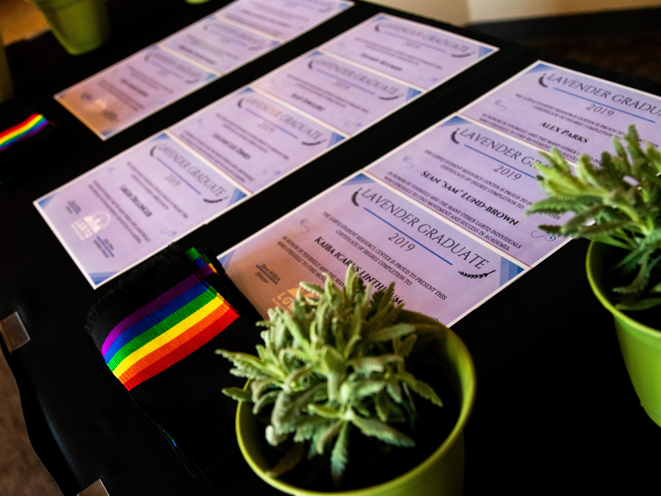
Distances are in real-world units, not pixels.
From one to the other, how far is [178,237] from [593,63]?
6.54ft

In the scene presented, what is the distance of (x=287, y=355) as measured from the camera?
45 centimetres

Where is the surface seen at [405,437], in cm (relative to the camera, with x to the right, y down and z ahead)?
(5, 14, 43)

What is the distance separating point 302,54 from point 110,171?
472mm

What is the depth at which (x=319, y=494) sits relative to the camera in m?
0.42

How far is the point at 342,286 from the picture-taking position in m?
0.77

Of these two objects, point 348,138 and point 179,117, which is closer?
point 348,138

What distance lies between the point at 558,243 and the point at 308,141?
487 millimetres

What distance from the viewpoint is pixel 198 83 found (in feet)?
4.27

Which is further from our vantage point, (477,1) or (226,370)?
(477,1)

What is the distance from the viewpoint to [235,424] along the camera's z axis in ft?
1.85

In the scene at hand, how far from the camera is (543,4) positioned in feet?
8.04

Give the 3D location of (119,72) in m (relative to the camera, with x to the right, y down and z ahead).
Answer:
(-0.51, -0.42, 1.44)

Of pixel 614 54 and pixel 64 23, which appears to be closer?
pixel 64 23

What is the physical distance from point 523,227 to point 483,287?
0.11m

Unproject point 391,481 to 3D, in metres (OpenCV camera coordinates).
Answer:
(0.04, 0.16, 0.42)

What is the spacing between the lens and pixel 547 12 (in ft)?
8.09

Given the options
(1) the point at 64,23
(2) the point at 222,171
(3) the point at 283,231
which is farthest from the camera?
(1) the point at 64,23

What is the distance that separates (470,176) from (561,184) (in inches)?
16.4

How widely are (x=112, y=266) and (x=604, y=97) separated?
0.80 m

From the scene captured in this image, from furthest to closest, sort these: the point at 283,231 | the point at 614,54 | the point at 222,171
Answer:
the point at 614,54, the point at 222,171, the point at 283,231

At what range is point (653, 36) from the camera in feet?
7.90

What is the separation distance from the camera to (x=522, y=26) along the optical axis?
2.55 metres
